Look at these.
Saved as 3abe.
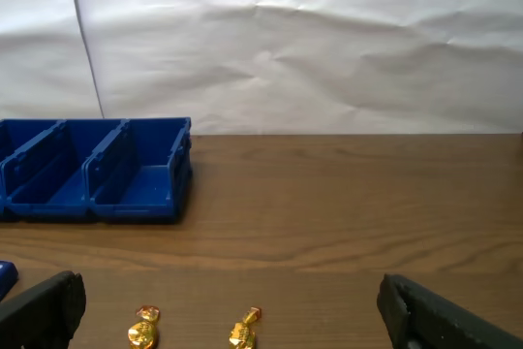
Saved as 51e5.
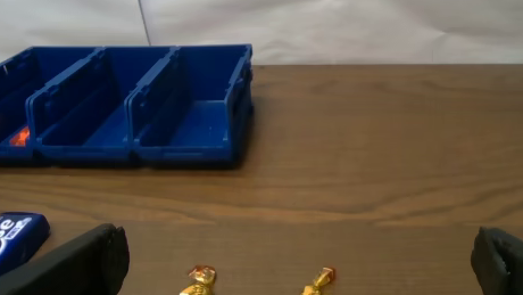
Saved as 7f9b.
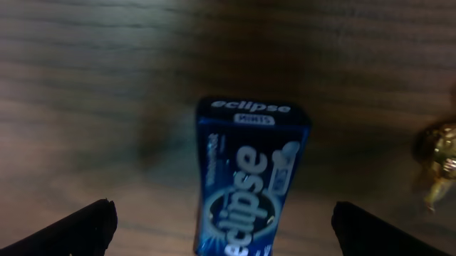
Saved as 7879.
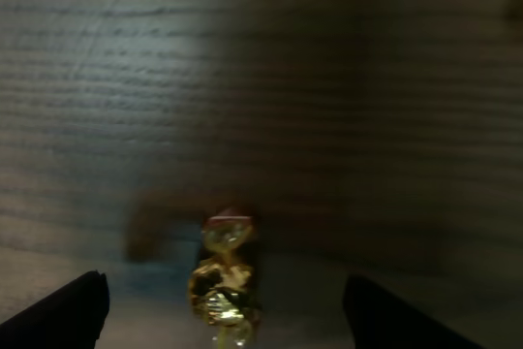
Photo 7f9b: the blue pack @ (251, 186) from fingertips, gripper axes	0.009 meters right, 0.012 meters up and 0.004 meters back
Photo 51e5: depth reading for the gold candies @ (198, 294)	0.262 meters
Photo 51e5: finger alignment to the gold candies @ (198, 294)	0.077 meters left and 0.162 meters down
